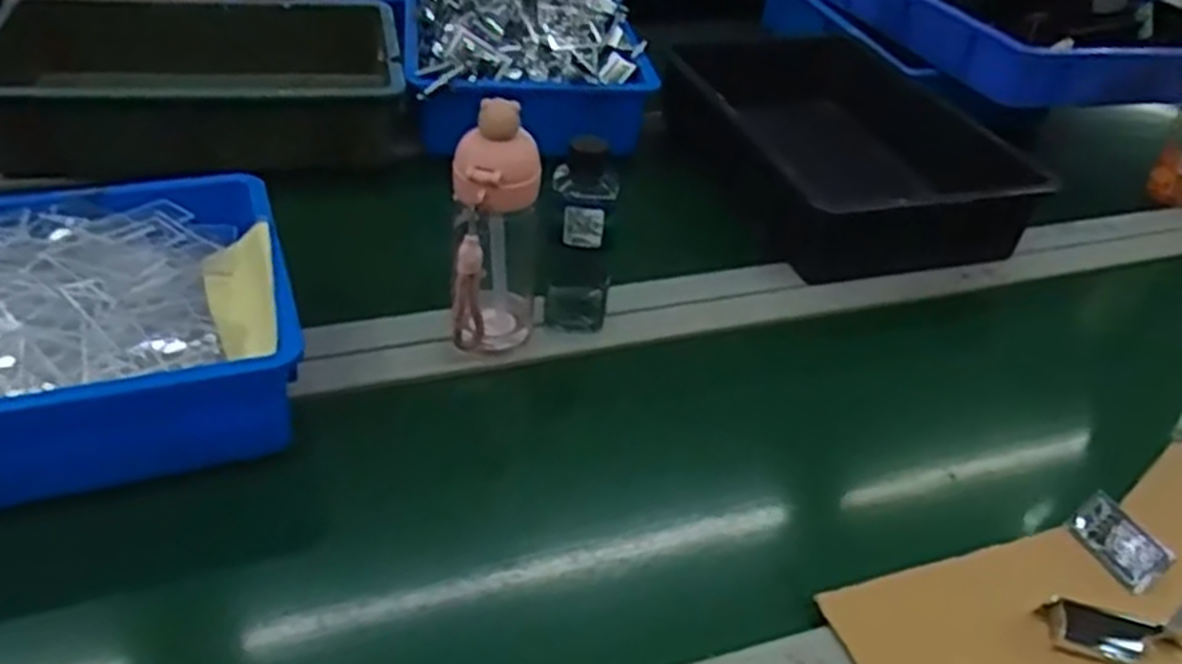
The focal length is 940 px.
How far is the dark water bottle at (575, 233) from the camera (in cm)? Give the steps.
Edges: (589, 135), (568, 331)
Actual span ≈ 16.1 cm
Apparent span = √((589 - 568)² + (331 - 135)²) = 197 px
Depth = focal length × actual span / apparent span = 940 × 16.1 / 197 = 76.8 cm
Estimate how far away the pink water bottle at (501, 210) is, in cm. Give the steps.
Edges: (496, 97), (496, 354)
Actual span ≈ 19.3 cm
Apparent span = 354 - 97 = 257 px
Depth = focal length × actual span / apparent span = 940 × 19.3 / 257 = 70.6 cm
